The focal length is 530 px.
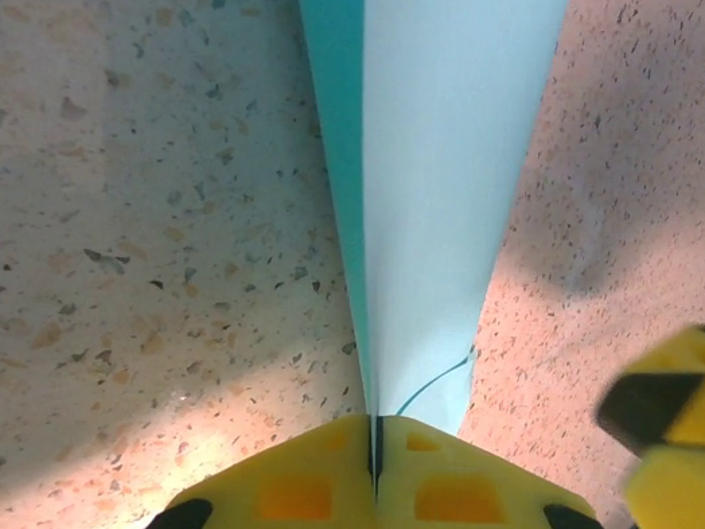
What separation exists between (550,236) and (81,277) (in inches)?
5.47

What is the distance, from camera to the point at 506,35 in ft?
0.39

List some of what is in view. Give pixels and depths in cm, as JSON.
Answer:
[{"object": "sheet", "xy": [437, 129], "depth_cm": 11.0}]

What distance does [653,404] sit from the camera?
0.409 feet

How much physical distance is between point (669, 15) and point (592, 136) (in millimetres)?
54

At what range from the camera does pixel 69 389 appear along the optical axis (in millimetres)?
84

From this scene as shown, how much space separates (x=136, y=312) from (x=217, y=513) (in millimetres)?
39

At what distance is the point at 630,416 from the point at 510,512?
3.30 inches

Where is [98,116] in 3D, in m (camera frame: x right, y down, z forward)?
(-0.036, -0.021, 0.074)

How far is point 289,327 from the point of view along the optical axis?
0.11 m

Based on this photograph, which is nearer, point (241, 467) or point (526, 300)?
point (241, 467)

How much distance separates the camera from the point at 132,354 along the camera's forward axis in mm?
89

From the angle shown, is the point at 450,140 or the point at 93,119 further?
the point at 450,140

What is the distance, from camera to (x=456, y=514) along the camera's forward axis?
0.07 metres

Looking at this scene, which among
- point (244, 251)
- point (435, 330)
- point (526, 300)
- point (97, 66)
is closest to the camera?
point (97, 66)

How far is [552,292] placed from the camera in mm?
183

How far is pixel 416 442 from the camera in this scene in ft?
0.26

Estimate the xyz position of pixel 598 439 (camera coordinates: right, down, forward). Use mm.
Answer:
(131, 93, 275)
